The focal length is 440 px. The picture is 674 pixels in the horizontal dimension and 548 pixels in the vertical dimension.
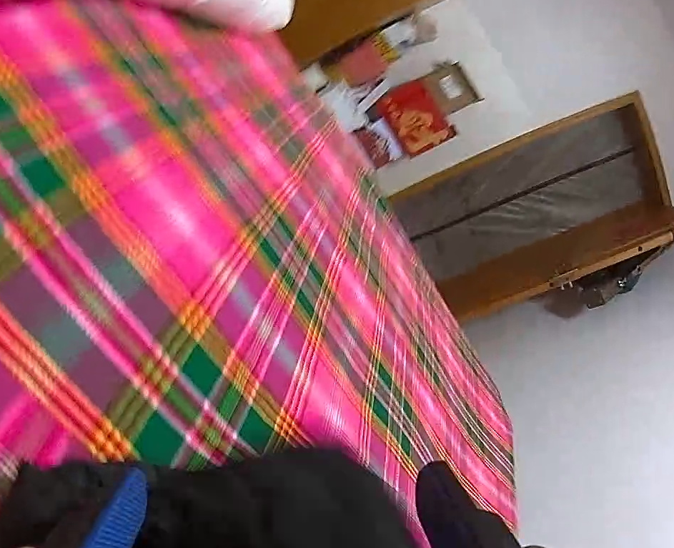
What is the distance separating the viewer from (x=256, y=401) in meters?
0.374

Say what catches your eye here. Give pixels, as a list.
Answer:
- wooden bench (556, 258)

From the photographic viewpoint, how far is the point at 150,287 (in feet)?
1.055

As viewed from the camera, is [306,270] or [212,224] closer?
[212,224]

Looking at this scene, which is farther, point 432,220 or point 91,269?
point 432,220

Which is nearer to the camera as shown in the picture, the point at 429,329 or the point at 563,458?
the point at 429,329

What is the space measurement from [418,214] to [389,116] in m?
0.882

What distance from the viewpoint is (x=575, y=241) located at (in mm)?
2661

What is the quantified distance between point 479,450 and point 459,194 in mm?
2305

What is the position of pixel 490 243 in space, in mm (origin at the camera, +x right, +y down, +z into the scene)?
(1137, -252, 3126)

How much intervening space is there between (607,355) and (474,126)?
148.8cm

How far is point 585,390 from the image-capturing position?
1.903m

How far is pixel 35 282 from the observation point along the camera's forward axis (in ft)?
0.766

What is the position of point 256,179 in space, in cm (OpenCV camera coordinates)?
(-10.4, -12.7, 57.2)

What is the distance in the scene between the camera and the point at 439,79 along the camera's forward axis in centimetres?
230.9

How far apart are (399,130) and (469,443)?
194.6 centimetres

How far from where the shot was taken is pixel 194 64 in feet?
1.894

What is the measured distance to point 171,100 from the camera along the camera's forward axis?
476mm
